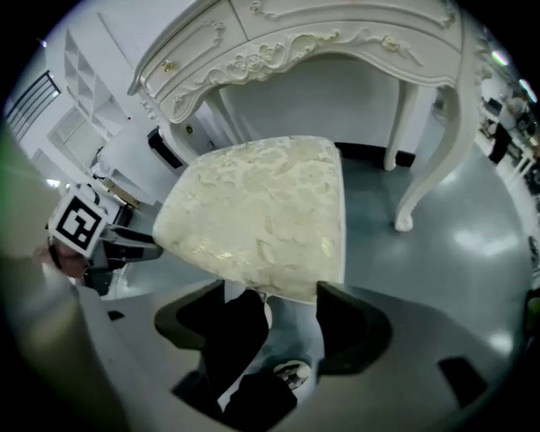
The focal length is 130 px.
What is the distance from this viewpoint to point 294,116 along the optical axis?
579 mm

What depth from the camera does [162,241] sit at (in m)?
0.19

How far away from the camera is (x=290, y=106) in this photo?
0.54m

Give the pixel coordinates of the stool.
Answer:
(262, 220)

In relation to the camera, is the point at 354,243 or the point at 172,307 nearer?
the point at 172,307

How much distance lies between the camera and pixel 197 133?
2.102 ft

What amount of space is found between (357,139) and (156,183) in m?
1.40

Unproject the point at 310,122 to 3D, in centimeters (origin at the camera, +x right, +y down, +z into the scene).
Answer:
(20.5, -51.4, 58.5)

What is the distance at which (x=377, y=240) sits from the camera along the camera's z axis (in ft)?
1.46

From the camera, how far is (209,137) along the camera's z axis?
75.3 centimetres

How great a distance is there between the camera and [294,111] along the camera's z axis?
1.827ft

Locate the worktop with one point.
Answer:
[337,34]

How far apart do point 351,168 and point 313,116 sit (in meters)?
0.35

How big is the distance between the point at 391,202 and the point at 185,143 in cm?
98.3

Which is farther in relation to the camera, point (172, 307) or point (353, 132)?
point (353, 132)

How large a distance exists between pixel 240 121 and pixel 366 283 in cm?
108.1

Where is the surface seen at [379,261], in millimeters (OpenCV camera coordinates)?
(425, 176, 409)

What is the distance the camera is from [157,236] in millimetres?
197

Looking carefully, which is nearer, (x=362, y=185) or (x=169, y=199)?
(x=169, y=199)
